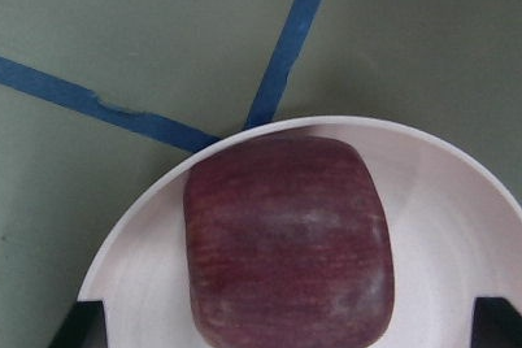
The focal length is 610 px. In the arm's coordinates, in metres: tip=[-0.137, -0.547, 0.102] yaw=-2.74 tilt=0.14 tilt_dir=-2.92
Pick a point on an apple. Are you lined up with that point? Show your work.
Apple: at (286, 248)
Where the gripper would land: (277, 294)
Gap right in the picture ~ 0.003 m
Gap up in the picture ~ 0.013 m
Picture right, in the arm's axes = (cos(yaw), sin(yaw)) = (cos(-2.74), sin(-2.74)) = (-0.920, -0.391)
Picture up, in the arm's axes = (-sin(yaw), cos(yaw)) = (0.391, -0.920)
Move = gap right * picture right + gap up * picture up = 0.003 * (-0.920, -0.391) + 0.013 * (0.391, -0.920) = (0.002, -0.013) m
New position = tip + move = (-0.137, -0.547) + (0.002, -0.013) = (-0.135, -0.560) m
Distance to move = sqrt(0.002**2 + (-0.013)**2) = 0.013 m
Lined up (within 0.02 m)? 0.013 < 0.02, so yes
